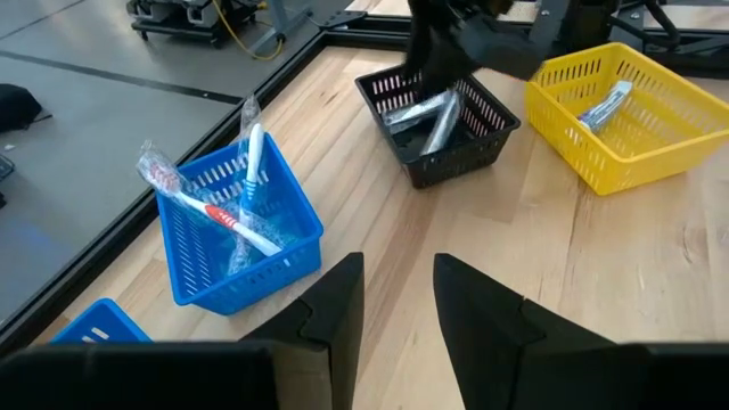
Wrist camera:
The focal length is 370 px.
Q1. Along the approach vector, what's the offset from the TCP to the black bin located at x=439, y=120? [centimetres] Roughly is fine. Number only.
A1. 31

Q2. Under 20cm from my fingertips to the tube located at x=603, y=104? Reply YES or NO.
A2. NO

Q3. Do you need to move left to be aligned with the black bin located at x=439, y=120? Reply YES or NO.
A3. NO

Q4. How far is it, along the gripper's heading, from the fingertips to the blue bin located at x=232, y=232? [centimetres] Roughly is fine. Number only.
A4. 20

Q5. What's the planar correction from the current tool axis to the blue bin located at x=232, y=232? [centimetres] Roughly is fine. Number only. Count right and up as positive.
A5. -13, -7

